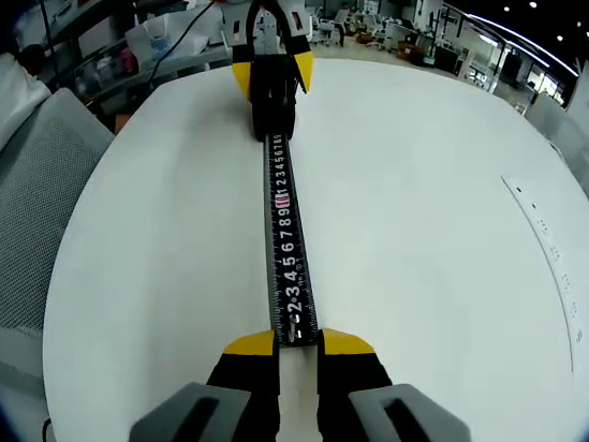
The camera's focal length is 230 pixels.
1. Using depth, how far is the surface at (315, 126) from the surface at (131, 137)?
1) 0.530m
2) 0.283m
2) 0.283m
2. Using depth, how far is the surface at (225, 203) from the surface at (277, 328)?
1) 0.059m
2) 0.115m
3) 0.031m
2) 0.115m
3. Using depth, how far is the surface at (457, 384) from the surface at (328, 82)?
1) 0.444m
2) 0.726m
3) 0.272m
1) 0.444m
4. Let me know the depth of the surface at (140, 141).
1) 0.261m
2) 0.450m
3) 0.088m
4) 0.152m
1) 0.261m
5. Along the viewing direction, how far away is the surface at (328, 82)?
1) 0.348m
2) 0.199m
1) 0.348m
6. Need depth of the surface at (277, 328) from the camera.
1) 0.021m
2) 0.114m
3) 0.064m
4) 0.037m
2) 0.114m
